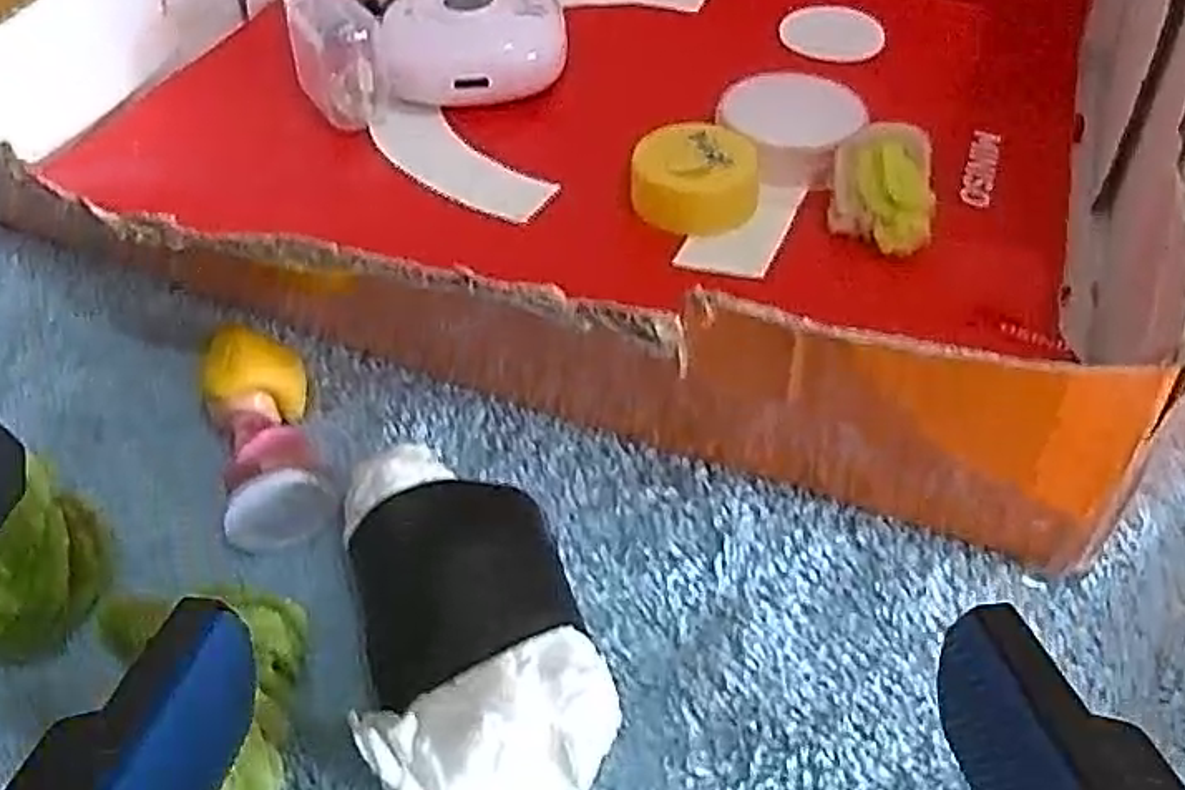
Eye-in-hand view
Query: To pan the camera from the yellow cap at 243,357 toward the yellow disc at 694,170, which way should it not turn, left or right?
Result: left
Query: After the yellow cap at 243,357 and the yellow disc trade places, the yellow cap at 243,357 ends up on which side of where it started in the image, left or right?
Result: right
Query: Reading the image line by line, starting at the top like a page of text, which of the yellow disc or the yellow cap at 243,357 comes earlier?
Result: the yellow disc
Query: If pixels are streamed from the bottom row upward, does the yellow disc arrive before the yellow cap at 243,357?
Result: no
